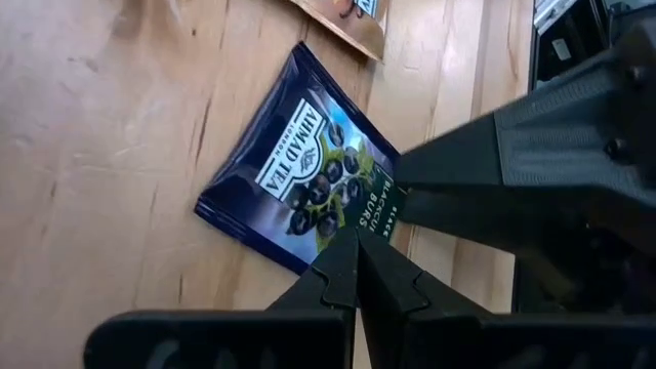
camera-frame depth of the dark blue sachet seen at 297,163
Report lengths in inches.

5.3 in

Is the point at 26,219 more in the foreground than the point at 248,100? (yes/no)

yes

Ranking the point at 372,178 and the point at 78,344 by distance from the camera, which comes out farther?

the point at 372,178

